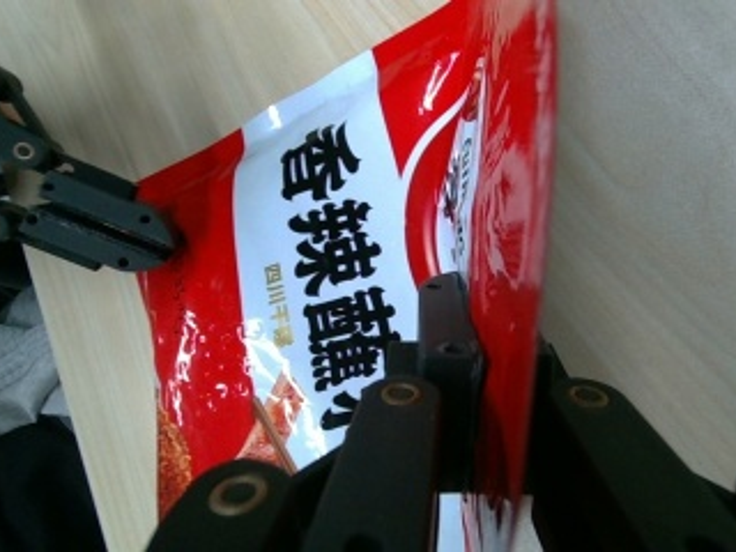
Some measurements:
The range from the camera to the surface at (120, 447) is 21.3 centimeters.
In camera coordinates, the surface at (143, 233) has a depth of 17.0 centimeters.
From the viewpoint of this photo, the surface at (272, 348) is 15.6 centimeters away.
The z-distance from the camera to the surface at (49, 454) is 33.2 centimeters.
